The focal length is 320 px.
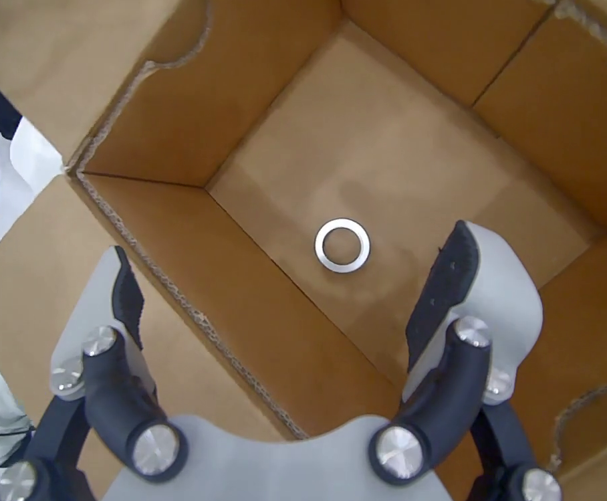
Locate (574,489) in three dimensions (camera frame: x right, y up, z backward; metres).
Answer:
(0.122, -0.108, -0.141)

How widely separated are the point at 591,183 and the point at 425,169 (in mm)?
118

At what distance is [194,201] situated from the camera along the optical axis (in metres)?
0.30

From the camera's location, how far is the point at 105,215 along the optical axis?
0.20 meters

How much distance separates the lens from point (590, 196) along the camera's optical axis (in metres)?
0.23

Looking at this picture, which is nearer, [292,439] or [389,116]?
[292,439]

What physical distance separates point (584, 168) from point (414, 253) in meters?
0.14

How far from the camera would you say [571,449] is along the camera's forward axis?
14.9cm

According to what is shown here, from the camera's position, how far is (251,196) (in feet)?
1.07

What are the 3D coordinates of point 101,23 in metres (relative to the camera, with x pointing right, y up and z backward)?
(-0.122, 0.135, -0.171)

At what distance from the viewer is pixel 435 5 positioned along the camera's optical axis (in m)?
0.18

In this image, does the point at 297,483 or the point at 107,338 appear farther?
the point at 107,338

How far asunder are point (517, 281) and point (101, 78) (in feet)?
0.76

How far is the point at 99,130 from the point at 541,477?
25.3 centimetres

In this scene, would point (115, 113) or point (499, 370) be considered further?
point (115, 113)

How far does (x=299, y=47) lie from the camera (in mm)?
269

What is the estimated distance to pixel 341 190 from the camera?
30.4cm

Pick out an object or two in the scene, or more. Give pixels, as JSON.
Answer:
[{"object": "ring", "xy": [343, 245]}]
